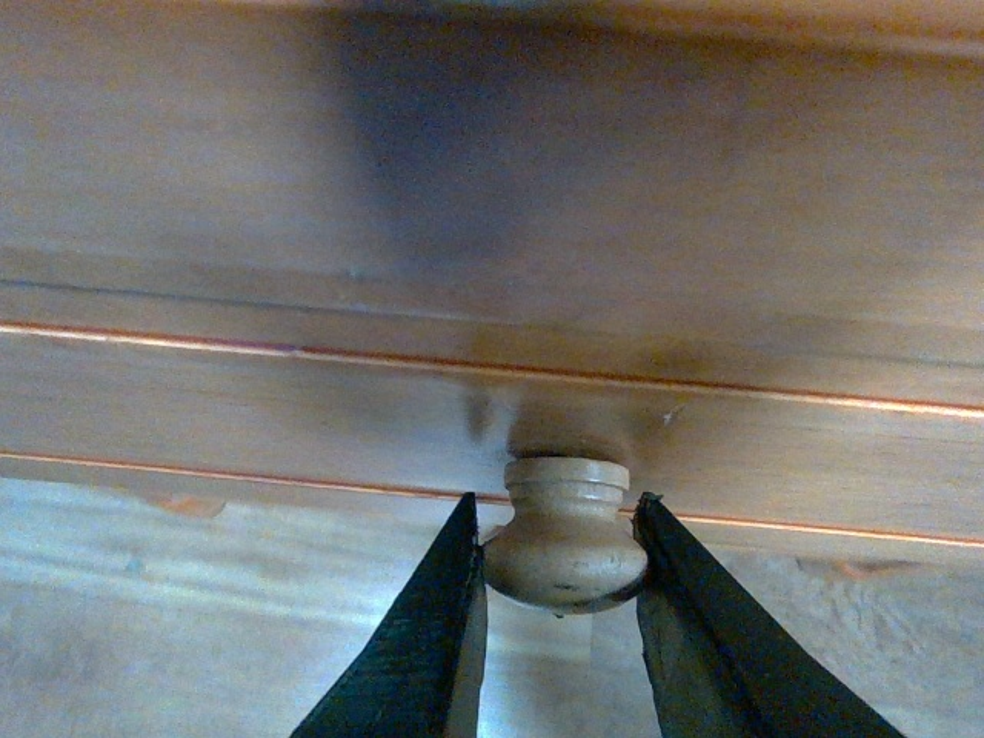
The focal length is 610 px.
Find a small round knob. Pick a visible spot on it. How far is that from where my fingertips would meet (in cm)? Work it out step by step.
Where the fingertips would meet: pixel (540, 514), depth ≈ 10.0 cm
Small round knob: pixel (565, 557), depth ≈ 8.0 cm
Ahead = object depth − fingertip depth = 8.0 − 10.0 = -2.0 cm
Right of the fingertips ≈ 0.2 cm
Down from the fingertips ≈ 0.1 cm
Total distance = √(ahead² + right² + down²) = √((-2.0)² + 0.2² + 0.1²) = 2.0 cm
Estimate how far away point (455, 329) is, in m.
0.061
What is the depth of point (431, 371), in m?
0.069
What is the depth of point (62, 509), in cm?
40.4
